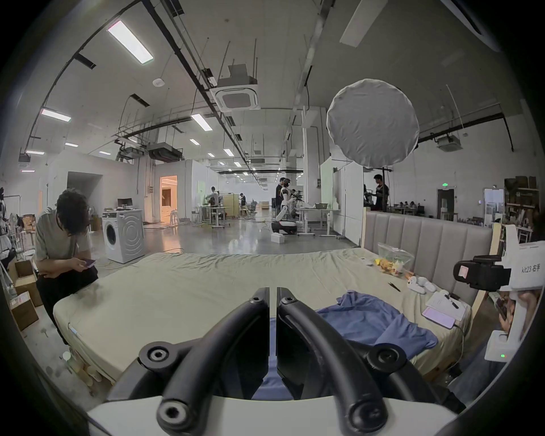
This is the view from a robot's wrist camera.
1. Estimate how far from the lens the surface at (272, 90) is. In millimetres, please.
4842
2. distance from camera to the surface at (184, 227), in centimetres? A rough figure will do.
564
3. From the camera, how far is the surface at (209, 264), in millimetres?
1071
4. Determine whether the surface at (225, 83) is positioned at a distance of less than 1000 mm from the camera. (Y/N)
N
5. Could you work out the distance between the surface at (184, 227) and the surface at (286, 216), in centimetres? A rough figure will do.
394
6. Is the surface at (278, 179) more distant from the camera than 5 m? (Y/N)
Y
